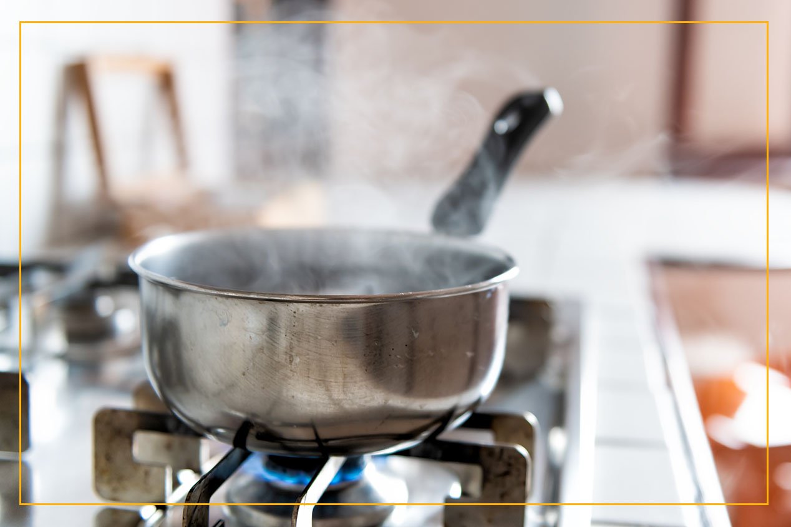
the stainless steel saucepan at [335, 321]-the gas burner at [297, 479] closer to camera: the stainless steel saucepan
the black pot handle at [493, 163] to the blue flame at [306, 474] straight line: 0.19 metres
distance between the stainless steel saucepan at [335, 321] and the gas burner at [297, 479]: 0.11 metres
